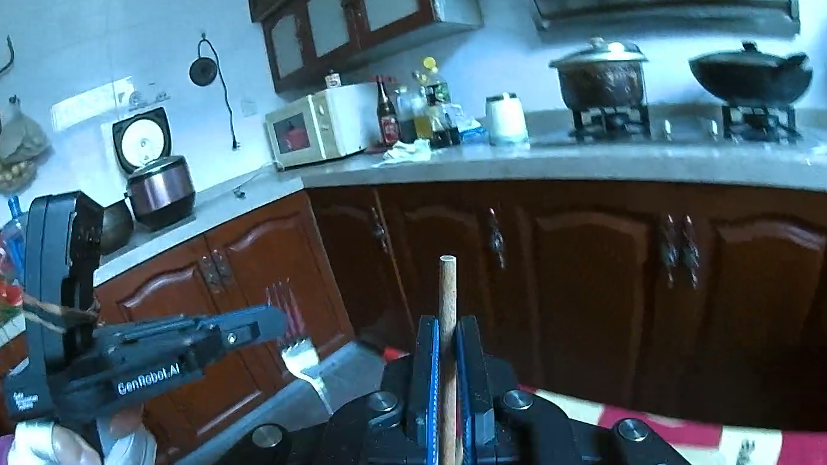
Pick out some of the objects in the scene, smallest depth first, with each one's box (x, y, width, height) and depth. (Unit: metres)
gas stove: [532, 105, 279, 42]; 0.637 m
metal cooking pot: [549, 38, 98, 73]; 0.711 m
white canister: [486, 92, 42, 53]; 0.907 m
metal cooking pot: [126, 156, 69, 74]; 0.941 m
dark glass bottle: [375, 76, 24, 71]; 1.295 m
white microwave: [265, 83, 115, 86]; 1.380 m

